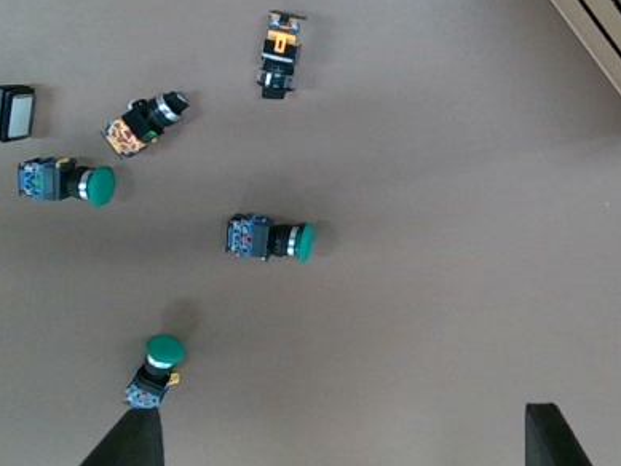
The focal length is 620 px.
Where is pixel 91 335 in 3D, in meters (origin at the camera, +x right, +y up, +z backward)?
(-0.226, -0.106, -0.685)

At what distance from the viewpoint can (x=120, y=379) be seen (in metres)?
0.699

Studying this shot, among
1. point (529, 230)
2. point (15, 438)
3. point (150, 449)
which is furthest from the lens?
point (15, 438)

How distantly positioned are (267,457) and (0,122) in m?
0.437

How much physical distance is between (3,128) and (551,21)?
505mm

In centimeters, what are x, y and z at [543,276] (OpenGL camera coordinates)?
(23.3, -4.4, -60.0)

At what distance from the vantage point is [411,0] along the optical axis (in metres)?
0.531

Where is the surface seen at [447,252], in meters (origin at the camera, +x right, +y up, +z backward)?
(0.137, -0.020, -0.605)

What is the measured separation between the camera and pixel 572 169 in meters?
0.561

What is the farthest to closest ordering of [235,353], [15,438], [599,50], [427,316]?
[15,438] → [235,353] → [427,316] → [599,50]

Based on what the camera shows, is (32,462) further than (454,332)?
Yes

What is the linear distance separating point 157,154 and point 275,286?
0.174 m

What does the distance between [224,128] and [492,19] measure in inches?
10.53

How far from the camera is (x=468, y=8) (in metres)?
0.527

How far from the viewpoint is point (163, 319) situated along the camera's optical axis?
0.668 meters

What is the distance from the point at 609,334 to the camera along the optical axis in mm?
612

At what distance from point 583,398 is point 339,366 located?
0.263 metres

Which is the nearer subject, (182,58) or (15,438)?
(182,58)

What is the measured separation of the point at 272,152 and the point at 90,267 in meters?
0.225

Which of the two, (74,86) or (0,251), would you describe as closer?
(74,86)

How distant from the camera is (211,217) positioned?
624 millimetres

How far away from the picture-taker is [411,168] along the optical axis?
22.90 inches

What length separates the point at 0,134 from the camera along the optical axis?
0.591 m
